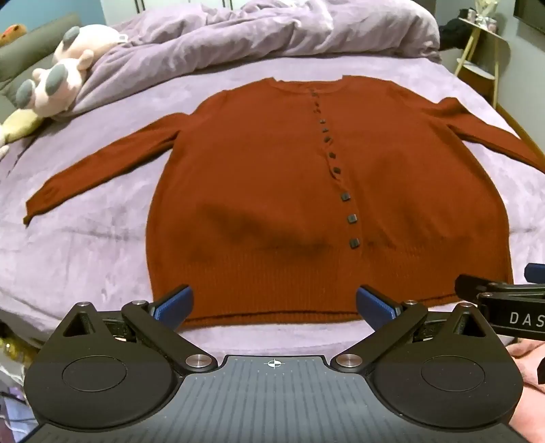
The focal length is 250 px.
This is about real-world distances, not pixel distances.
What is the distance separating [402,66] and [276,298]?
2.395 feet

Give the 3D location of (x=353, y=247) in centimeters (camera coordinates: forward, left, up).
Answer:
(25.5, -8.2, -2.3)

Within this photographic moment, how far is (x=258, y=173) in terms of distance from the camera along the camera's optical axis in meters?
0.312

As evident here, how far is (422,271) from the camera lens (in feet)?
0.776

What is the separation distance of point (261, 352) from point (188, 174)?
0.791 ft

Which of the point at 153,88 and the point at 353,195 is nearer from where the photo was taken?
the point at 353,195

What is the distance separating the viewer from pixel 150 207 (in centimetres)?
29.9

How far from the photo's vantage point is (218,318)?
0.777 feet

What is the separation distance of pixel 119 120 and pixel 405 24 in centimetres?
88.5

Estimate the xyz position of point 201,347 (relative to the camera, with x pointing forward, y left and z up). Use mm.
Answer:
(225, 71, -120)

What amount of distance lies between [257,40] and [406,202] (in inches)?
24.97

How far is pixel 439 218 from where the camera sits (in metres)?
0.254

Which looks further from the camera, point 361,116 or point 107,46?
point 107,46

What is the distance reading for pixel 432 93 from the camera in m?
0.467

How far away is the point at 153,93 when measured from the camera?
59.8 centimetres

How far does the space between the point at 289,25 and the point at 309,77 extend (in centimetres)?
23.5

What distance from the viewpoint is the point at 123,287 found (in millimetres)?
262

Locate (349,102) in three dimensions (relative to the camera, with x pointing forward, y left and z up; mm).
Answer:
(432, -146, 236)

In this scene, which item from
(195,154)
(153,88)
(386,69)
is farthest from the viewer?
(153,88)

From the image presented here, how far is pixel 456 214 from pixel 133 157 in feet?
1.612

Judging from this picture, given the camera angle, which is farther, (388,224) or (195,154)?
(195,154)

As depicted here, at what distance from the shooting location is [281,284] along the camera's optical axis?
0.245 metres

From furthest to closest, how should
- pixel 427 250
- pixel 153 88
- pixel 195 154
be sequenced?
pixel 153 88 > pixel 195 154 > pixel 427 250
